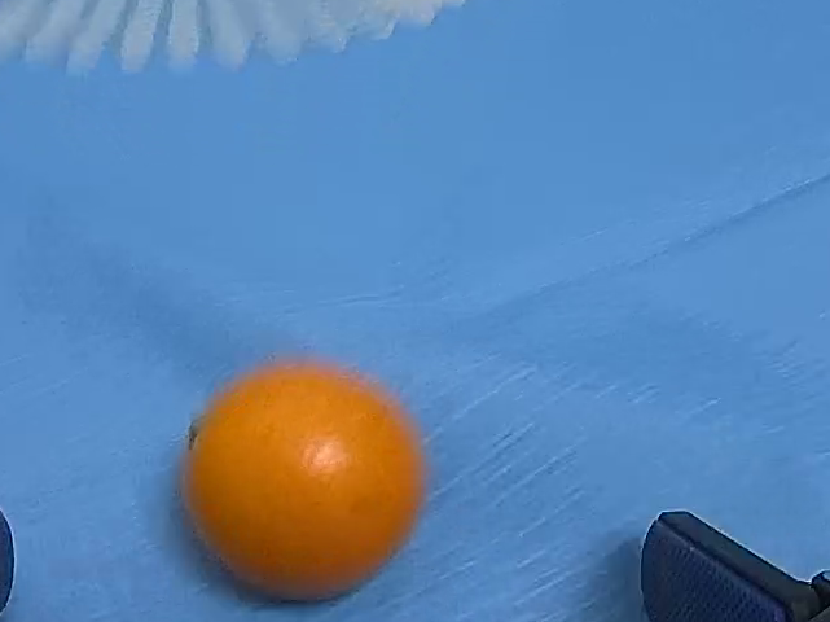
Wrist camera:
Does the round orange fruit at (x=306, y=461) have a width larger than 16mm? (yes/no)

Yes.

